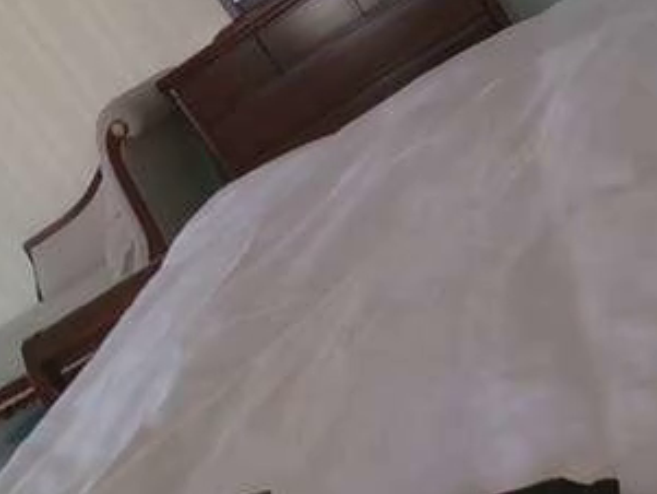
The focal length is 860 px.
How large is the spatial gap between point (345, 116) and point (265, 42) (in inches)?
14.39

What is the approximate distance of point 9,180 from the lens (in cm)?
394.1

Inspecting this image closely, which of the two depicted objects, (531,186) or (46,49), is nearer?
(531,186)

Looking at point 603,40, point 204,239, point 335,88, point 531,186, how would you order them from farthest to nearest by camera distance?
point 335,88 → point 204,239 → point 603,40 → point 531,186

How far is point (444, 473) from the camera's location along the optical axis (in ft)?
1.354

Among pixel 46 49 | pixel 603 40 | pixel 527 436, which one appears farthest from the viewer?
pixel 46 49

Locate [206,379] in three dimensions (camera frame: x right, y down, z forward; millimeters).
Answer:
(-100, 111, 722)

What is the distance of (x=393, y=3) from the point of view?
2892 millimetres

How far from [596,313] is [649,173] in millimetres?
141

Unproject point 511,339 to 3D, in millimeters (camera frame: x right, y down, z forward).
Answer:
(104, 53, 478)

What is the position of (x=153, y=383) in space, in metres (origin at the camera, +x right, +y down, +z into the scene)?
(-0.159, 0.127, 0.806)

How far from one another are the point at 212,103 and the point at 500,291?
2703 mm

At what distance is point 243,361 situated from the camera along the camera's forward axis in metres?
0.707

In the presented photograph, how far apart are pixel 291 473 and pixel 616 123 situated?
361 mm

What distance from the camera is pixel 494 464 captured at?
0.396 meters

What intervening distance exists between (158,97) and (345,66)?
2.207 ft

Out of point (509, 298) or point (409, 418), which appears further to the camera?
point (509, 298)

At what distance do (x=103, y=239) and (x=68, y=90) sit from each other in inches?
25.32

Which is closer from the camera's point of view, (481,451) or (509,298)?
(481,451)

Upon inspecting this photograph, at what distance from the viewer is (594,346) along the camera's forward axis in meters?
0.425

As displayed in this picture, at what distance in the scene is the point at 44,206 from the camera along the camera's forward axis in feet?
12.992

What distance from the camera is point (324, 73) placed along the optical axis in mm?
3019

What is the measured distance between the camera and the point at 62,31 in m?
3.640
